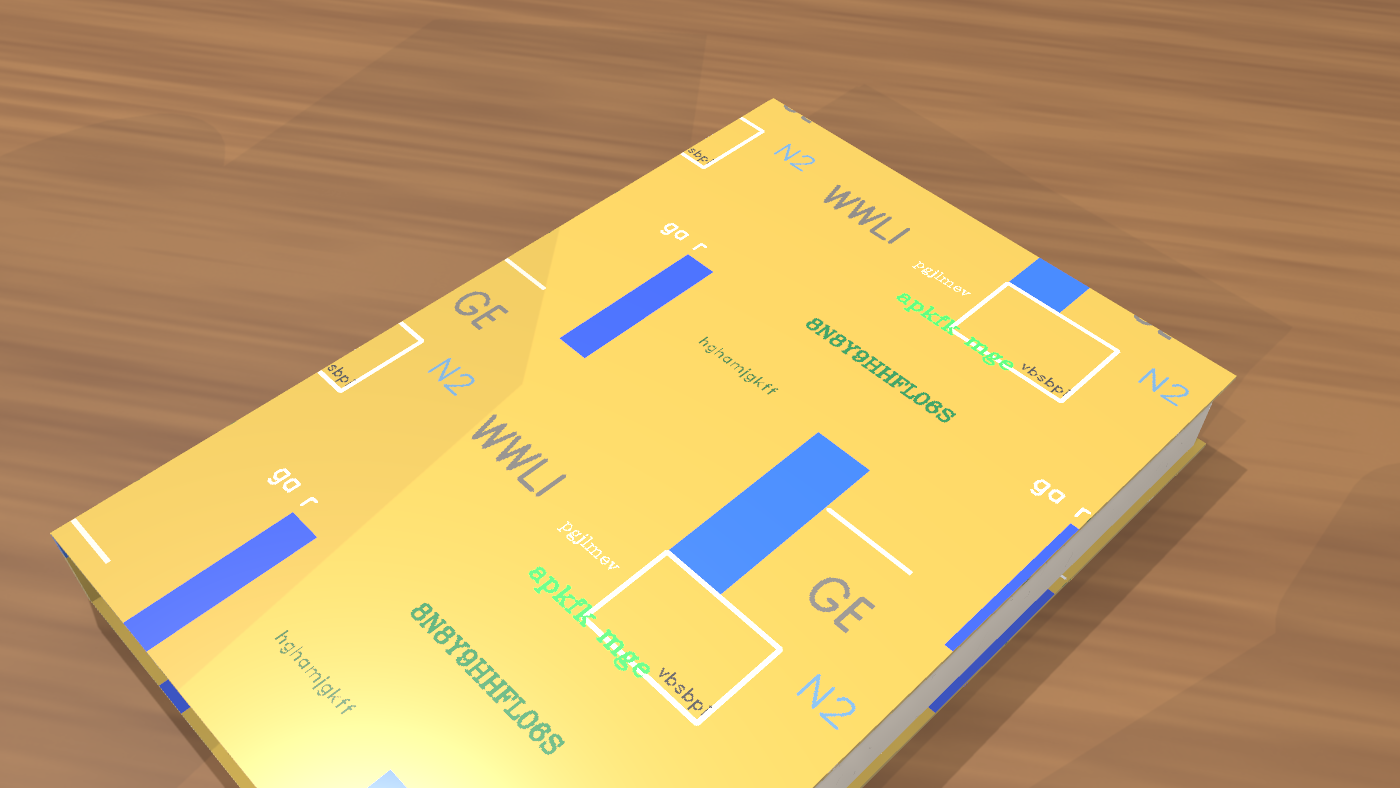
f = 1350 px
how far away is the book seen at (655, 495) from the camera in this shot
Use centimetres. Don't use digits.
Twenty-three centimetres.
Give me the range from the camera to the surface at (936, 753). Use centimetres. Don't use digits.
Twenty-two centimetres.
I'm trying to tell which is farther from the camera, the surface at (506, 535) or the surface at (358, 290).
The surface at (358, 290).
How do the surface at (1347, 4) and the surface at (645, 337) compare, which is closer to the camera?
The surface at (645, 337).
